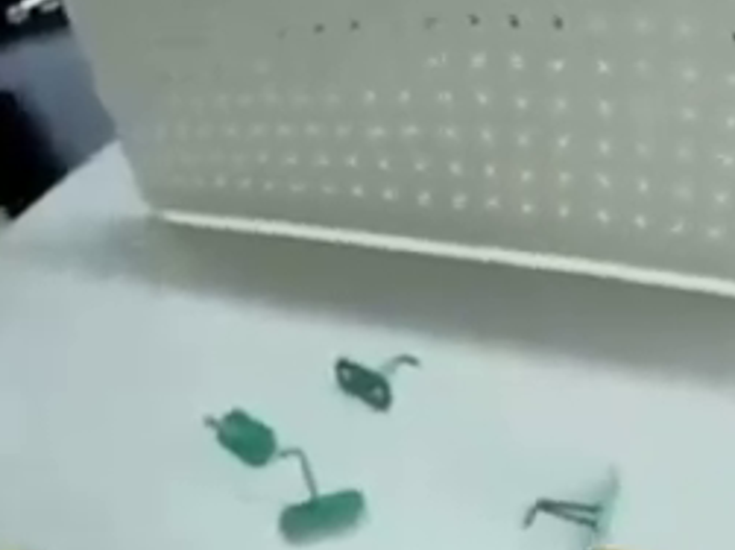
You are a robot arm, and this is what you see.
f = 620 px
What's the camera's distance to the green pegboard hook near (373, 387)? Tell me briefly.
I'd say 356 mm.
